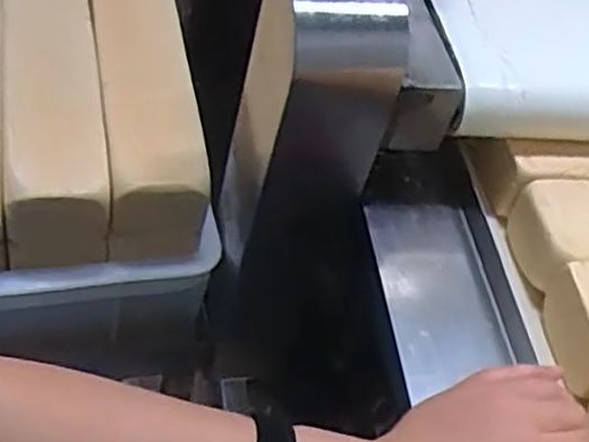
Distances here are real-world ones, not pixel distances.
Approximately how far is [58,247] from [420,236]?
0.857 feet

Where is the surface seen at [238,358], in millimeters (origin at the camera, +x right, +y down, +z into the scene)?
(-49, 120, 713)

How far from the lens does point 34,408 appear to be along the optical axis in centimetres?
35.7

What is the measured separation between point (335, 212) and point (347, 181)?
31 millimetres

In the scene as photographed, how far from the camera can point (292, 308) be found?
688 millimetres

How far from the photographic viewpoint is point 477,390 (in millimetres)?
450

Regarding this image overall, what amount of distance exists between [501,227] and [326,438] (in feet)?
0.804

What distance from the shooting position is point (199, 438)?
1.301 feet

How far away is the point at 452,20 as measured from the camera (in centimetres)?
58.6

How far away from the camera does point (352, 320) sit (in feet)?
2.211

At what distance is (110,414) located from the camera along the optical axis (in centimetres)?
37.9

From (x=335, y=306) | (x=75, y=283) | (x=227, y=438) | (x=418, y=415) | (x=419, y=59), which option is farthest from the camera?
(x=335, y=306)

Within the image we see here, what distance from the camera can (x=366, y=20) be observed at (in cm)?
49.1

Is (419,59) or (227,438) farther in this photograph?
(419,59)

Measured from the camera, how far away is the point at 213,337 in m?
0.715

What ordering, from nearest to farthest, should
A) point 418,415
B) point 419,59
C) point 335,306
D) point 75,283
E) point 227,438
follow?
point 227,438 → point 418,415 → point 419,59 → point 75,283 → point 335,306

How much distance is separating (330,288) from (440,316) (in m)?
0.145

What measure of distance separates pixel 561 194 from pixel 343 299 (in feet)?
0.664

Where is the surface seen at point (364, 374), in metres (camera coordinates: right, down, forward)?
(0.059, 0.128, 0.685)

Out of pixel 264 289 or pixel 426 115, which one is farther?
pixel 264 289

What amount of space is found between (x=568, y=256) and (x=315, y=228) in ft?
0.665

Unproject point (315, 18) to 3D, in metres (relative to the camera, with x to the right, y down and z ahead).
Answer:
(0.013, -0.124, 0.484)

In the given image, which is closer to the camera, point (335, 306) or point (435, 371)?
point (435, 371)
